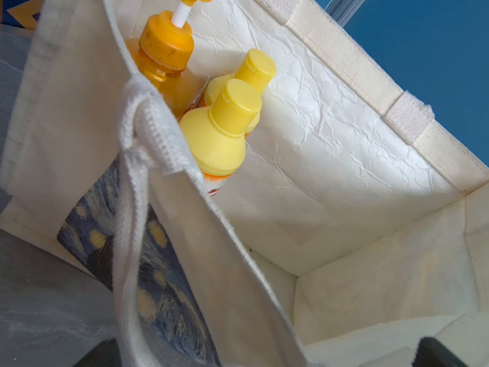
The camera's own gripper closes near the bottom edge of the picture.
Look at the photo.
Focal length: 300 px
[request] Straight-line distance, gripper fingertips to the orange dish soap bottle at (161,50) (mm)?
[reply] Close to 198 mm.
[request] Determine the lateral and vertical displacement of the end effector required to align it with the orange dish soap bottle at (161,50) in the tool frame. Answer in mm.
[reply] Move the gripper 77 mm to the left and 70 mm up.
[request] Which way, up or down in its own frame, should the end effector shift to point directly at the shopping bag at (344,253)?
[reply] In the tool frame, the vertical direction toward the shopping bag at (344,253) is down.
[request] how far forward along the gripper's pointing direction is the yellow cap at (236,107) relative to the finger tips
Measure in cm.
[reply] Looks like 14.0 cm.
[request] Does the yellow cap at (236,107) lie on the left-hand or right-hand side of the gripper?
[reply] Should be left.
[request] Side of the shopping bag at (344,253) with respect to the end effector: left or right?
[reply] The shopping bag at (344,253)? right.
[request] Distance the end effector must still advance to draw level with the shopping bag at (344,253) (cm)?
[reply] I'd say 25.7 cm.
